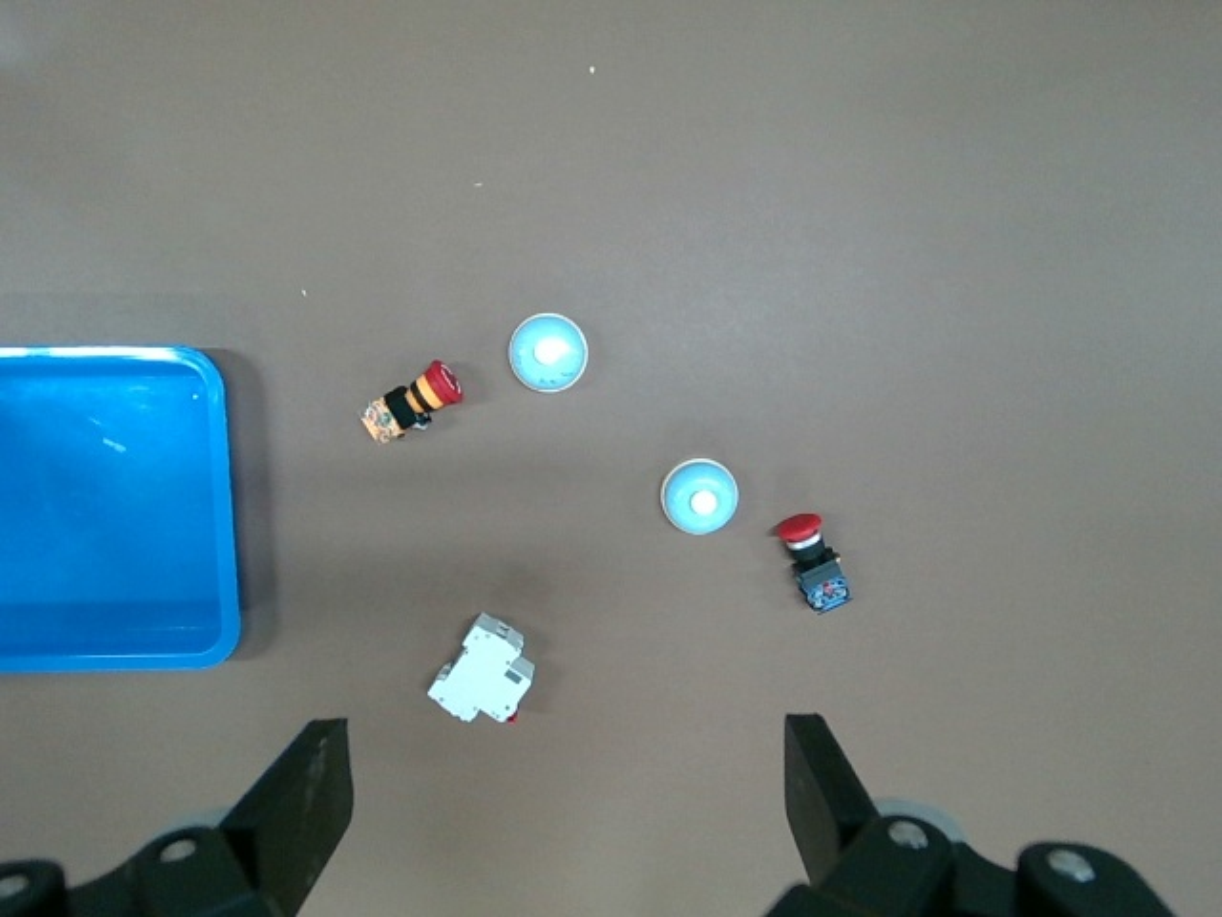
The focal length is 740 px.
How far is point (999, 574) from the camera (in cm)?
64.1
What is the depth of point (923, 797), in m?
0.67
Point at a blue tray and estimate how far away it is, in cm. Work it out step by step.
Pixel: (117, 505)
Edge pixels: (120, 348), (120, 667)
Apparent size = 667 - 348 = 319 px
Physical size ≈ 26.1 cm
Distance = focal length × physical size / apparent size = 740 × 26.1 / 319 = 60.5 cm
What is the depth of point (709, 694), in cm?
65.0
